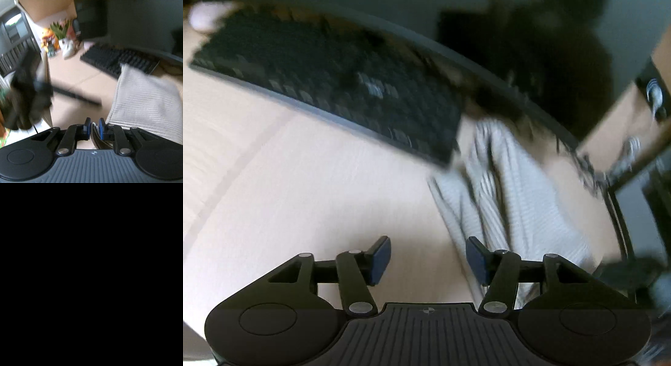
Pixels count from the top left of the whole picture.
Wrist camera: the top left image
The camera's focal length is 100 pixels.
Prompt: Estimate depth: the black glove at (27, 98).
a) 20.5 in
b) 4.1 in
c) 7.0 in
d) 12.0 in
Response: c) 7.0 in

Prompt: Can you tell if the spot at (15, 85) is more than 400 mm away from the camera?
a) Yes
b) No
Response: b) No

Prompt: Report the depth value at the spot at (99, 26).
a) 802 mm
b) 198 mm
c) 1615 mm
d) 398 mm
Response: d) 398 mm

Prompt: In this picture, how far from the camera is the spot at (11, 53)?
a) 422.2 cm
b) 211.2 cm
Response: b) 211.2 cm

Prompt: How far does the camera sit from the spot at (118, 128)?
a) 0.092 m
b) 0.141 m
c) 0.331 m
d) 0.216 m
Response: a) 0.092 m

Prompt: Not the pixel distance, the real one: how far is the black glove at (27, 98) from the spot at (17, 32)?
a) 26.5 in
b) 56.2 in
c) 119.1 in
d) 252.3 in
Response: c) 119.1 in

